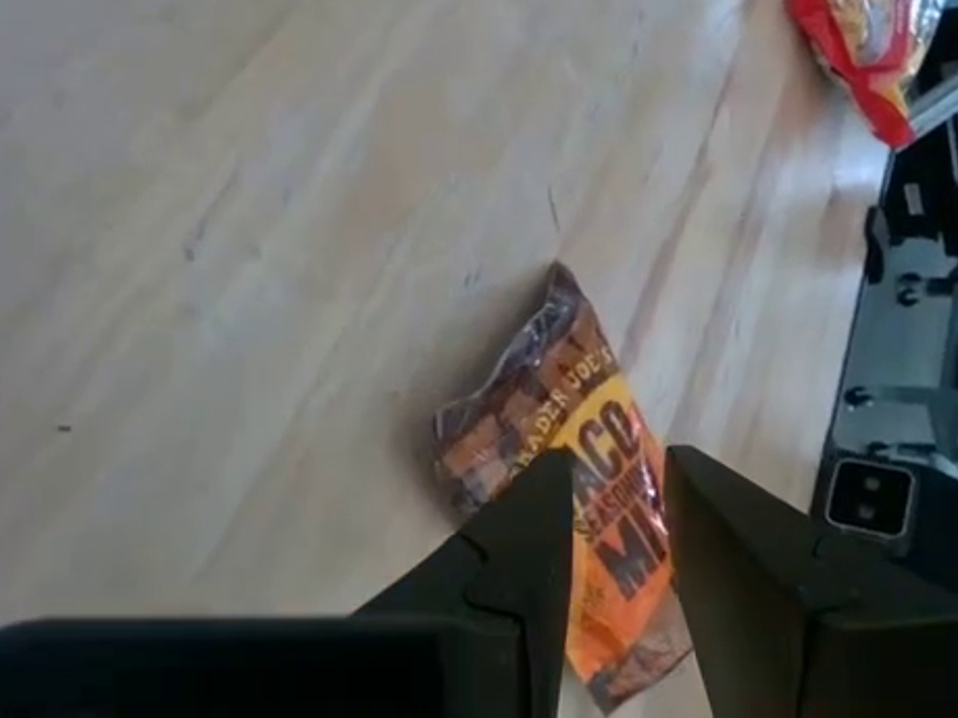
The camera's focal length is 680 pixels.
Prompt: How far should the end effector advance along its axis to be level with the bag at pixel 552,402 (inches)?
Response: Approx. 2.6 inches.

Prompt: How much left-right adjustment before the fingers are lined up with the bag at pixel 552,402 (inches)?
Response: Left: 0.4 inches.

